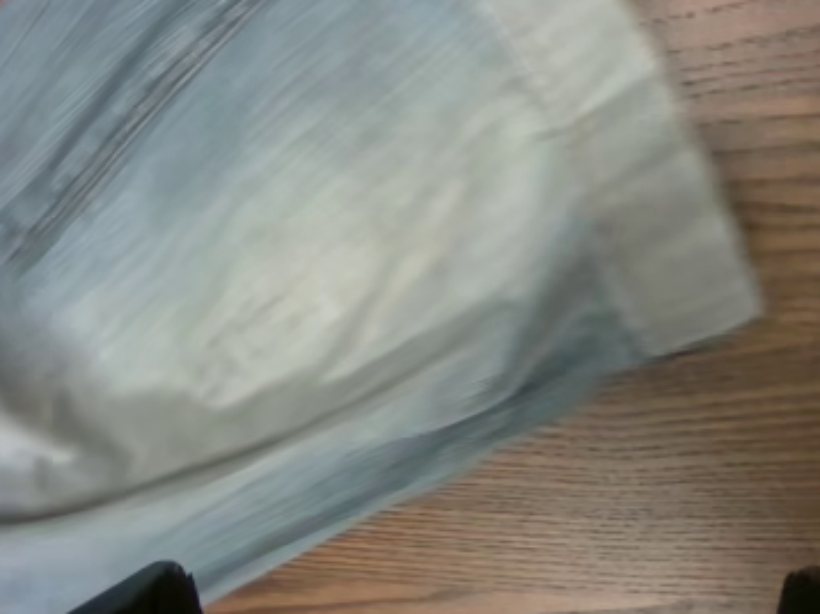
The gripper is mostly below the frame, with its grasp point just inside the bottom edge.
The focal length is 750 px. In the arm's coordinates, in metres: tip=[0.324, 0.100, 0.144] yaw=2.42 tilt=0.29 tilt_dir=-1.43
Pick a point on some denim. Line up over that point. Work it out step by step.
Denim: at (271, 218)
Spot straight below the gripper: (592, 330)
Offset right in the picture ≈ -0.113 m
Offset up in the picture ≈ 0.033 m
Picture right, in the arm's axes = (cos(yaw), sin(yaw)) = (cos(2.42), sin(2.42)) = (-0.751, 0.661)
Picture up, in the arm's axes = (-sin(yaw), cos(yaw)) = (-0.661, -0.751)
Move = offset right × picture right + offset up × picture up = -0.113 × (-0.751, 0.661) + 0.033 × (-0.661, -0.751) = (0.063, -0.099) m
Target = tip + move = (0.324, 0.100) + (0.063, -0.099) = (0.387, 0.001) m
Length of the move = √(0.063² + (-0.099)²) = 0.117 m
Lined up before moving (within 0.02 m)? 0.117 ≥ 0.02, so no
